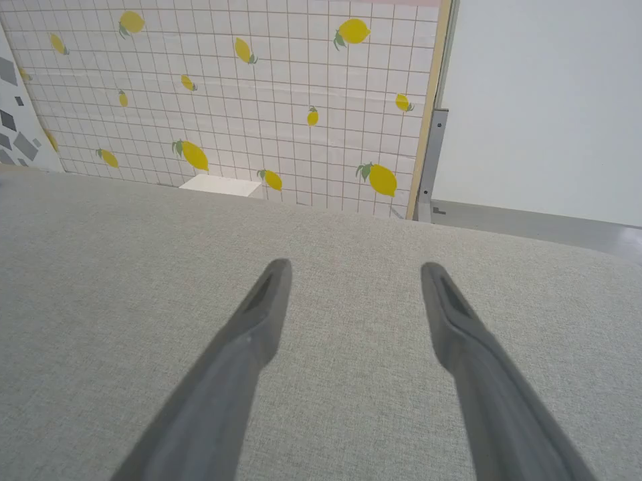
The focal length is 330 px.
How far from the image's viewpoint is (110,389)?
0.763ft

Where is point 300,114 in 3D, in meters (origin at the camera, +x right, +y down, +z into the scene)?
(-0.054, -0.340, 0.887)

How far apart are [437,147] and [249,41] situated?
0.590 metres

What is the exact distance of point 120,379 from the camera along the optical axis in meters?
0.239

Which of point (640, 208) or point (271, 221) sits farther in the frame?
point (640, 208)

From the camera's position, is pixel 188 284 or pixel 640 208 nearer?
pixel 188 284

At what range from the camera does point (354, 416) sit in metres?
0.214

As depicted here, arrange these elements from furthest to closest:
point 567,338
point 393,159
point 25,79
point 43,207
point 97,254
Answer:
point 25,79 > point 393,159 > point 43,207 > point 97,254 > point 567,338

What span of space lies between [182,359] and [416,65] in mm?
771

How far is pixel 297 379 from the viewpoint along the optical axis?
23.6 centimetres

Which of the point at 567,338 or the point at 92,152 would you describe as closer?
the point at 567,338

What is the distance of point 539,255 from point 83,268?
1.621 feet

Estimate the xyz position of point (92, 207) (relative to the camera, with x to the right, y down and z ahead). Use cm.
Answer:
(-30.0, -4.4, 44.8)

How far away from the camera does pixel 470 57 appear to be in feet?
2.798

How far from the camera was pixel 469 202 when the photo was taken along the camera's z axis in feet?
3.530

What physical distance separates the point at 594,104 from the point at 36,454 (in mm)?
1217

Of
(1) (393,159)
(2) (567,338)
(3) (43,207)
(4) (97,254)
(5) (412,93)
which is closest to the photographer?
(2) (567,338)

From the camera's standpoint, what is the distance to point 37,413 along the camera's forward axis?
221 millimetres

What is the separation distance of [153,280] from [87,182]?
31.1 centimetres

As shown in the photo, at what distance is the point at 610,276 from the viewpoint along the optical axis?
0.336 metres

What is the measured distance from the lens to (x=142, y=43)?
0.897 meters

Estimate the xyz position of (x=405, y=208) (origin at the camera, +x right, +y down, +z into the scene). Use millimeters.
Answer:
(248, -96, 951)

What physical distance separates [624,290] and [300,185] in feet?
2.693
